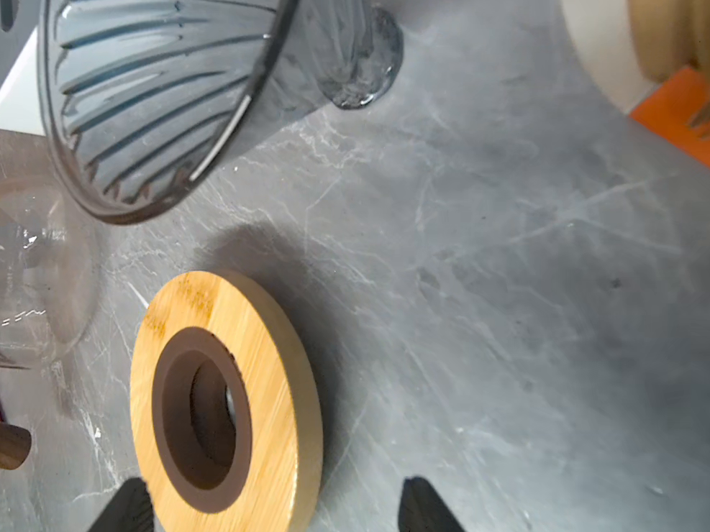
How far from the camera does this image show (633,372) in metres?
0.121

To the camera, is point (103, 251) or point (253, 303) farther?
point (103, 251)

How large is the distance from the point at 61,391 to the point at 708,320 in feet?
1.122

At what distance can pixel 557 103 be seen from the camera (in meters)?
0.128

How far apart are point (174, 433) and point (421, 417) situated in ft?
0.334

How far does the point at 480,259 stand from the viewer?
140 mm

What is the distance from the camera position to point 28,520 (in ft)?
1.128

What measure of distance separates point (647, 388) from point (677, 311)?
0.056ft

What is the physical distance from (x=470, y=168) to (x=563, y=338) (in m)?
0.048

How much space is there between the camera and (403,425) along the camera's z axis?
15.6 centimetres

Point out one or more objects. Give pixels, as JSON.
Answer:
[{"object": "wooden ring", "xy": [275, 346]}]

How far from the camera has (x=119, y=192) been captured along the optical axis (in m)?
0.108

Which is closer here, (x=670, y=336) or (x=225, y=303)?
(x=670, y=336)

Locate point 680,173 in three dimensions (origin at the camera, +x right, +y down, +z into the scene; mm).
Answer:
(69, -19, 115)

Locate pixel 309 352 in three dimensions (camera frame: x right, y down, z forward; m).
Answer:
(-0.018, 0.029, 0.179)

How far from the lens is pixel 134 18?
0.439 ft

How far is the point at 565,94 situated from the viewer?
0.127m
